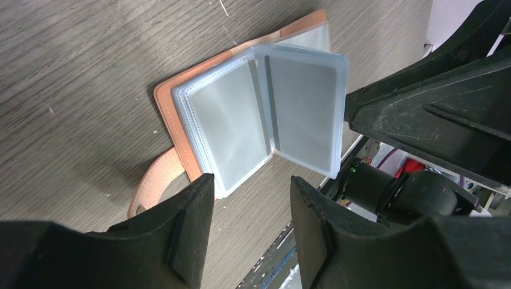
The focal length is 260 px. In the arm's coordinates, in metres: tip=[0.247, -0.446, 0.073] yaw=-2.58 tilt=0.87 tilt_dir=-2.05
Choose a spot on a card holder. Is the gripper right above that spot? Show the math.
Card holder: at (260, 108)
Where the gripper would land: (209, 153)
Gap right in the image ≈ 0.046 m
Gap up in the image ≈ 0.021 m
Image right, in the arm's axes = (cos(yaw), sin(yaw)) = (cos(-2.58), sin(-2.58)) = (-0.846, -0.533)
Image up, in the arm's axes = (-sin(yaw), cos(yaw)) = (0.533, -0.846)
Move = gap right × image right + gap up × image up = 0.046 × (-0.846, -0.533) + 0.021 × (0.533, -0.846) = (-0.028, -0.042) m
Goal = tip + move = (0.247, -0.446) + (-0.028, -0.042) = (0.219, -0.488) m
Distance to move = √((-0.028)² + (-0.042)²) = 0.050 m
Lined up (within 0.02 m)? 0.050 ≥ 0.02, so no
